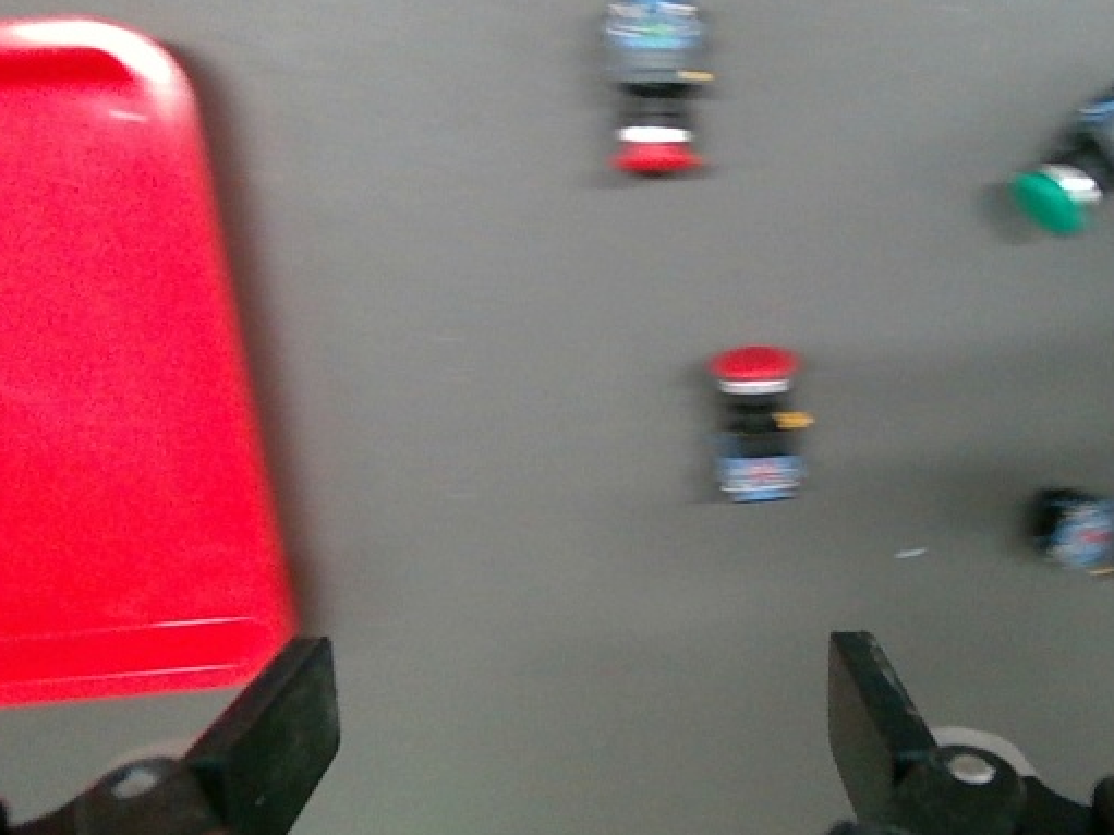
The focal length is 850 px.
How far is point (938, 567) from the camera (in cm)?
47.6
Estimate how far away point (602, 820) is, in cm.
50.5
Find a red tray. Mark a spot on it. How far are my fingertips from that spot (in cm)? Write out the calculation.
Where the fingertips would meet: pixel (586, 690), depth ~ 16.4 cm
Red tray: pixel (112, 567), depth ~ 44.9 cm
Ahead = object depth - fingertip depth = 44.9 - 16.4 = 28.5 cm
Right of the fingertips ~ -27.2 cm
Down from the fingertips ~ 4.3 cm
Distance = sqrt(ahead**2 + right**2 + down**2) = sqrt(28.5**2 + (-27.2)**2 + 4.3**2) = 39.6 cm
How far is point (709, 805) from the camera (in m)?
0.506
